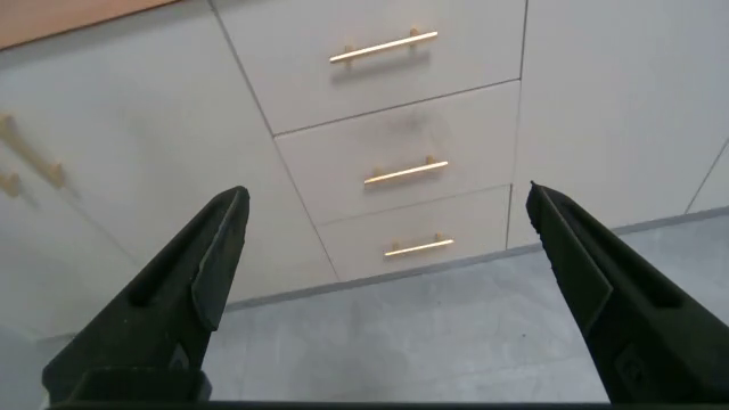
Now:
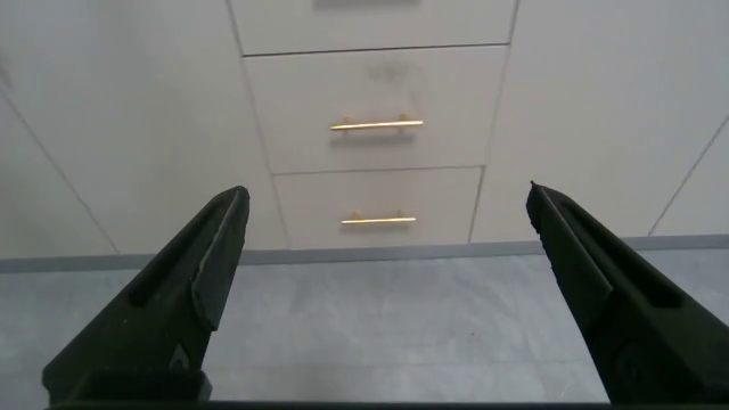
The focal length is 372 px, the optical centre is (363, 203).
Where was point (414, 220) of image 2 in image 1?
[451, 241]
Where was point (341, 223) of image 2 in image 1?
[384, 255]
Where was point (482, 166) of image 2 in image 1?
[509, 185]
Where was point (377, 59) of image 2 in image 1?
[397, 117]
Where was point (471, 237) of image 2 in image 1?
[507, 243]
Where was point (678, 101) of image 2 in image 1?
[697, 93]
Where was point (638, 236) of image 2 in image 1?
[674, 215]
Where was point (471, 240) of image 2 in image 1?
[508, 246]
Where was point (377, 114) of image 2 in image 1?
[404, 160]
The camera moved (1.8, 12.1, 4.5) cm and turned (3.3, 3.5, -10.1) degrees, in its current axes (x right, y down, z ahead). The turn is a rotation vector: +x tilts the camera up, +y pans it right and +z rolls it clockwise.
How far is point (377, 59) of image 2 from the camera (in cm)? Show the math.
In image 1: (397, 117)
Lens distortion: small
Corrected for the turn = (397, 117) rotated by (-3.3, -3.5, 10.1) degrees = (386, 145)
Shift in y = 145 - 59 = 86 px
Pixels from centre = 145 - 203 = -58 px
Depth = (focal length * move down - pixels from centre * move ahead) / shift = (372 * 12.1 - (-58) * 4.5) / 86 = (4501.2 - (-261)) / 86 = 4762.2 / 86 = 55.4 cm
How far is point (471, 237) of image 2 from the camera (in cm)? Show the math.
In image 1: (507, 243)
Lens distortion: small
Corrected for the turn = (507, 243) rotated by (-3.3, -3.5, 10.1) degrees = (472, 286)
Shift in y = 286 - 237 = 49 px
Pixels from centre = 286 - 203 = 83 px
Depth = (focal length * move down - pixels from centre * move ahead) / shift = (372 * 12.1 - 83 * 4.5) / 49 = (4501.2 - 373.5) / 49 = 4127.7 / 49 = 84.2 cm
